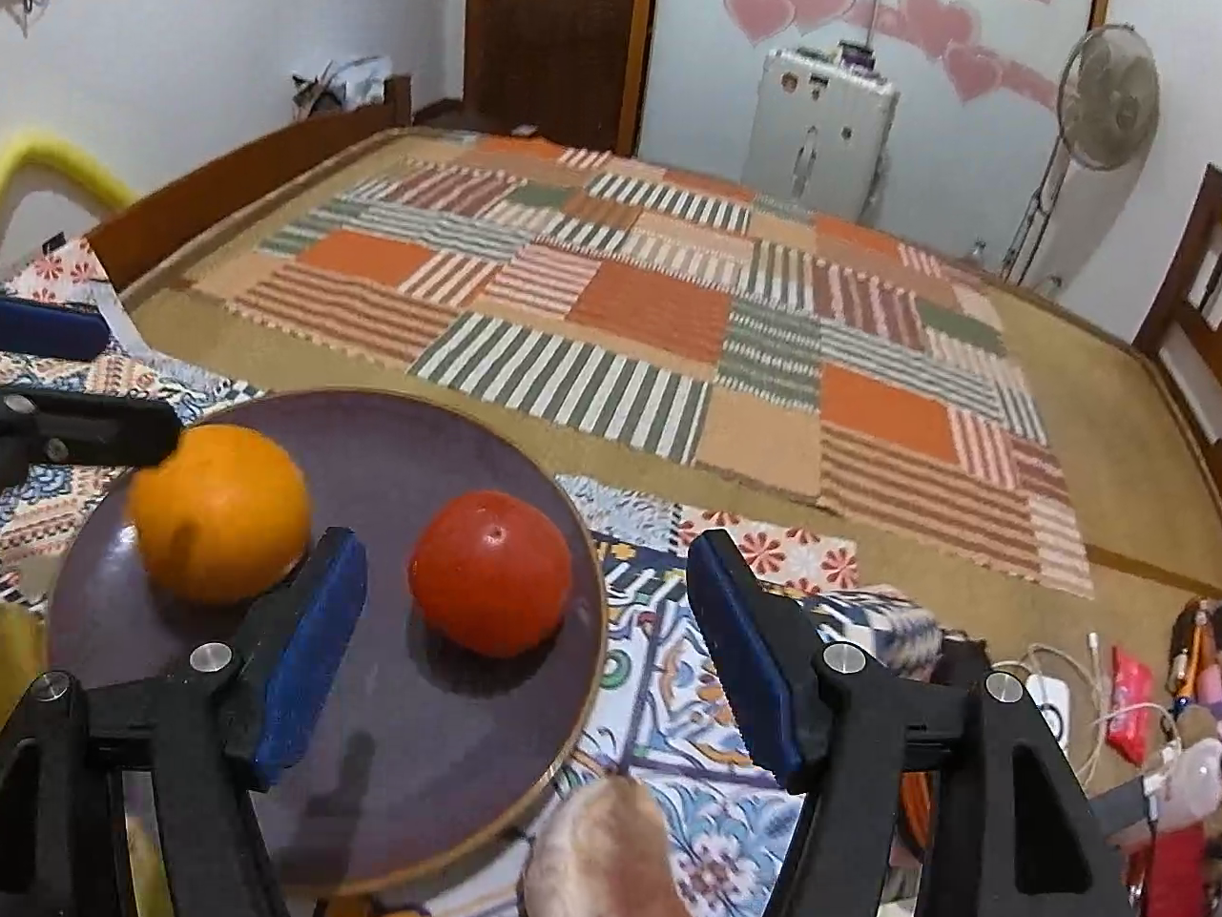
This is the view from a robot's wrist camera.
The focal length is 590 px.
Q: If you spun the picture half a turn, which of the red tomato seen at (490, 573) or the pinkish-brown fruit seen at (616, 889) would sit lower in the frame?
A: the red tomato
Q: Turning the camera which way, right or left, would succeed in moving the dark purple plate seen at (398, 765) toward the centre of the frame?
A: left
